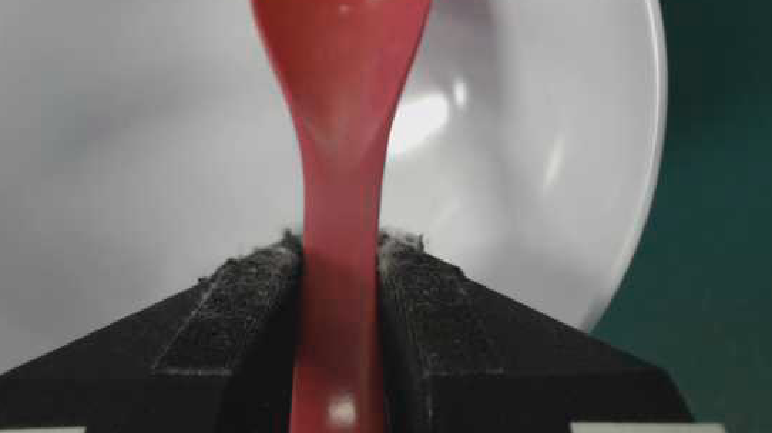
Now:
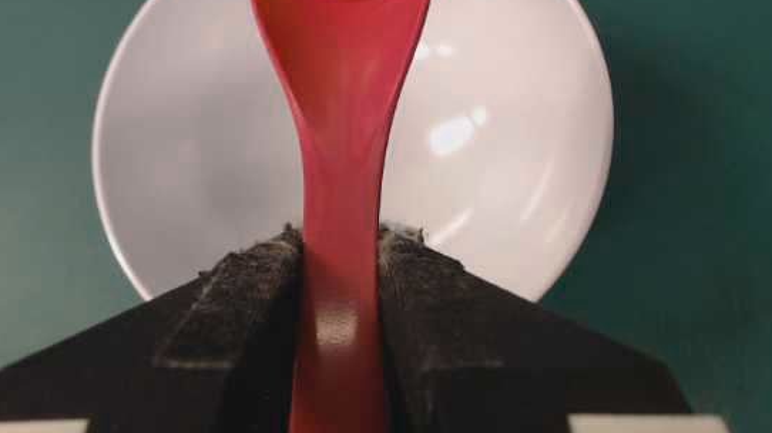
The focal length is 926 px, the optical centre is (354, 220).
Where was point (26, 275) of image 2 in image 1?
out of view
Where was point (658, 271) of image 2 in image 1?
[716, 265]
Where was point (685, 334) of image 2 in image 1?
[745, 352]
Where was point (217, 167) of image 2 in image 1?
[99, 126]
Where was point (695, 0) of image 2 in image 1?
out of view
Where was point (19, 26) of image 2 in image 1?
out of view
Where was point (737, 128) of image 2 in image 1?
out of view
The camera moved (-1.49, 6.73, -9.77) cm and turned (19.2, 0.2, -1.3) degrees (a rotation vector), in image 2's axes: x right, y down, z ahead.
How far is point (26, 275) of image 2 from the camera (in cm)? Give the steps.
Same point in image 1: out of view, so can't triangulate
Estimated depth: about 33.3 cm
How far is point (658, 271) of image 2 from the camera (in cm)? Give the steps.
Same point in image 1: (716, 265)
Lens distortion: small
With the camera's turn undone = (716, 265) rotated by (-19.2, -0.2, 1.3) degrees = (736, 603)
Disparity in y = 603 - 271 = 332 px
Pixels from centre = 603 - 220 = 383 px
Depth = (focal length * move down - pixels from centre * move ahead) / disparity = (926 * 6.73 - 383 * (-9.77)) / 332 = (6231.98 - (-3741.91)) / 332 = 9973.89 / 332 = 30.0 cm
